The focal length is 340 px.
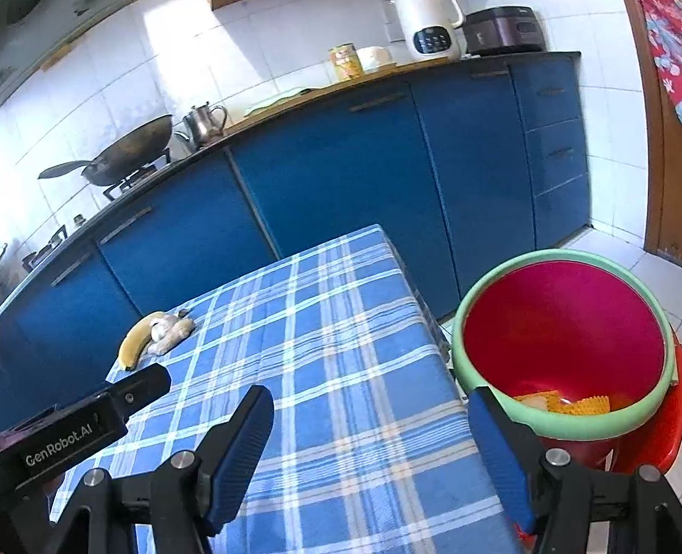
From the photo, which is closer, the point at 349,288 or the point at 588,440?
the point at 588,440

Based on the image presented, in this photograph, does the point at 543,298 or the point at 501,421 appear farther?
the point at 543,298

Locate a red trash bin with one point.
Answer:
(564, 324)

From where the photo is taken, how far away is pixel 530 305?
1.273 ft

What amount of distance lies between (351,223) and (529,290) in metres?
0.534

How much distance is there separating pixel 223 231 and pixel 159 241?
15.7 cm

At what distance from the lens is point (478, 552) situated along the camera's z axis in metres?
0.134

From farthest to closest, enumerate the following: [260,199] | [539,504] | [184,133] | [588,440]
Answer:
[184,133] → [260,199] → [588,440] → [539,504]

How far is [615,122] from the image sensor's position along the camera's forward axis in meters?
0.843

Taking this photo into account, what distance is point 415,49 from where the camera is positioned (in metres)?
0.871

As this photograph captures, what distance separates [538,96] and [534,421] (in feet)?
3.621

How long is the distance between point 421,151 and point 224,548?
2.932 feet

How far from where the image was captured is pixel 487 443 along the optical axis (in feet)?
0.288

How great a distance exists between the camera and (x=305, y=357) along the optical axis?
347 mm

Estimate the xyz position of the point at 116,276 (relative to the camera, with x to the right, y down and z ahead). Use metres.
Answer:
(-0.545, -0.012, 0.690)

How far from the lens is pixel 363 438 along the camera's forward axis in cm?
23.9

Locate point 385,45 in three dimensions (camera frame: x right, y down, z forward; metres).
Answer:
(0.155, -0.956, 1.142)

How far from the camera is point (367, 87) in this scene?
721 mm
